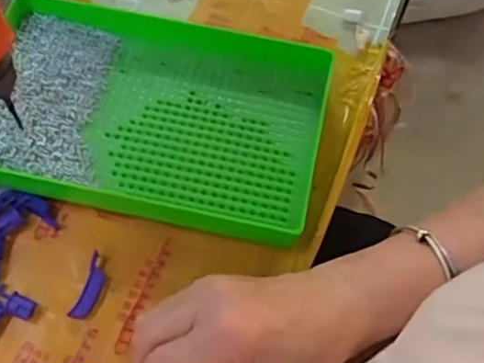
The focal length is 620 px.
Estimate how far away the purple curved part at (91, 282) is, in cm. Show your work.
Edges: (98, 251), (70, 317)
Physical size ≈ 4.6 cm
Size in the image = √((98 − 70)² + (317 − 251)²) = 72 px
Distance from the camera = focal length × physical size / size in the image = 620 × 4.6 / 72 = 39.6 cm
